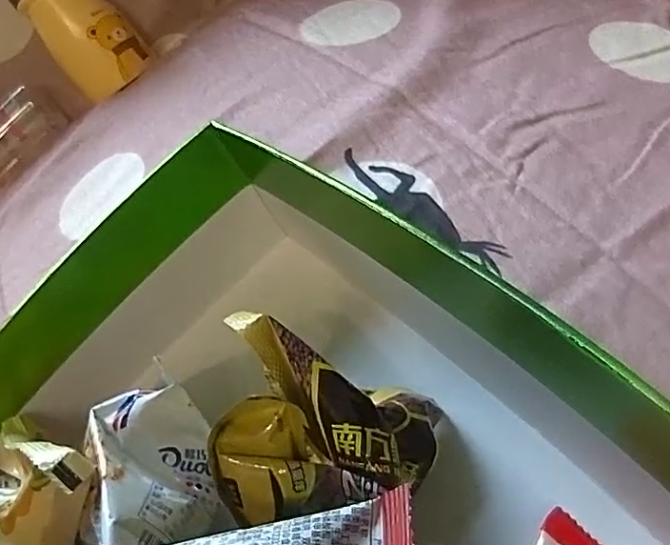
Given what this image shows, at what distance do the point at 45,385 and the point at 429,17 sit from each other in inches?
11.99

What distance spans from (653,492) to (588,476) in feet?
0.085

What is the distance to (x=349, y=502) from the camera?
0.143 meters

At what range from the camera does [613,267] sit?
20.6 centimetres

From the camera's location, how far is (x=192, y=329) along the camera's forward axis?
0.821 feet

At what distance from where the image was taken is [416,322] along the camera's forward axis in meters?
0.206

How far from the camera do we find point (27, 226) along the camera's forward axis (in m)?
0.363

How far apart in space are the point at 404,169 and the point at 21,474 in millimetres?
205

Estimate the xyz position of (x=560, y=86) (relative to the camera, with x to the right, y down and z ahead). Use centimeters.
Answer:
(11.5, -10.0, 27.8)

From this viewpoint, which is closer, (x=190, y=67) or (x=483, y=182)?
(x=483, y=182)

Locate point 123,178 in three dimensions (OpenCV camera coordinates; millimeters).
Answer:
(-128, -62, 346)

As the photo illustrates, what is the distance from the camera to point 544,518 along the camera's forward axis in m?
0.157

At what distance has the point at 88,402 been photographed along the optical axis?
230 mm

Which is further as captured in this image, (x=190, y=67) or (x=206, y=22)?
(x=206, y=22)

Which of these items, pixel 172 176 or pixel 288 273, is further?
pixel 288 273

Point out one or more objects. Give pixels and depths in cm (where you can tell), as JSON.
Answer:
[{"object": "bed", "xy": [554, 39], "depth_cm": 30.5}, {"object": "green box", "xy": [649, 382]}]

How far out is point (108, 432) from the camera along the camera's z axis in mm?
173

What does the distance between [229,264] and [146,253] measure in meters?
0.041
